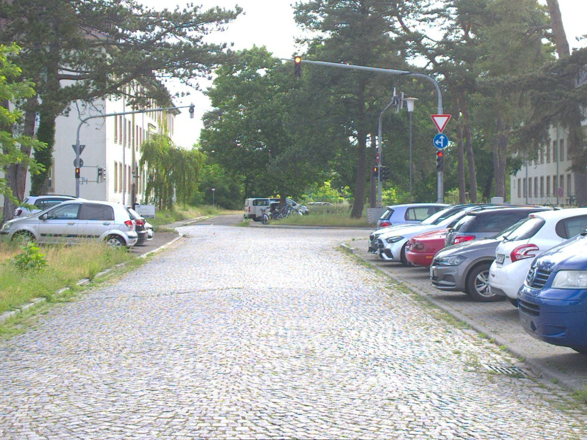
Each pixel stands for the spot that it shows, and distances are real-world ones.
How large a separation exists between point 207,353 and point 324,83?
65.9 m

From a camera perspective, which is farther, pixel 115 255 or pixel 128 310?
pixel 115 255

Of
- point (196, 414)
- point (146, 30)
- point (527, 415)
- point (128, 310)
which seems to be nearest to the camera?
point (196, 414)

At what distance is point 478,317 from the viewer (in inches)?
679

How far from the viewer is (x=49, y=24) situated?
5066 cm

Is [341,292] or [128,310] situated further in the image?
[341,292]

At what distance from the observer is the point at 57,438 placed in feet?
26.8

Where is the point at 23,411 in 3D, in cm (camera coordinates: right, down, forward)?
(-197, 139, 918)

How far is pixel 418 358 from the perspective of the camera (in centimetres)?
1264

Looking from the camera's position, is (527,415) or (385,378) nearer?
(527,415)

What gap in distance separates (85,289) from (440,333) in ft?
26.7

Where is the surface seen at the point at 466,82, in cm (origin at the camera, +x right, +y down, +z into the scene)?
(978, -774, 7135)

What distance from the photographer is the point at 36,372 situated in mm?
11544

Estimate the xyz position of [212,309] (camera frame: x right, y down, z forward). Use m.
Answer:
(-1.12, 1.22, 17.30)

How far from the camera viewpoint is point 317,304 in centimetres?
1836

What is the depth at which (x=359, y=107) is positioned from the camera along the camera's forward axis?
77931mm

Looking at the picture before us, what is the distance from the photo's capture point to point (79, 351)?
12.7 metres

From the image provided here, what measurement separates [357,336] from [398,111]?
61941mm

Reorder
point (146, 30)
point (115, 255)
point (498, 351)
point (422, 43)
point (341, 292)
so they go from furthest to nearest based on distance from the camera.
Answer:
point (422, 43), point (146, 30), point (115, 255), point (341, 292), point (498, 351)

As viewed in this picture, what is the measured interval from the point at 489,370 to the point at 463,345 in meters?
1.81

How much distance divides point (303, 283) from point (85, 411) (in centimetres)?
1383

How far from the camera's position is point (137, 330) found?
14.7 m

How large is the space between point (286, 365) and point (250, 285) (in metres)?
10.3
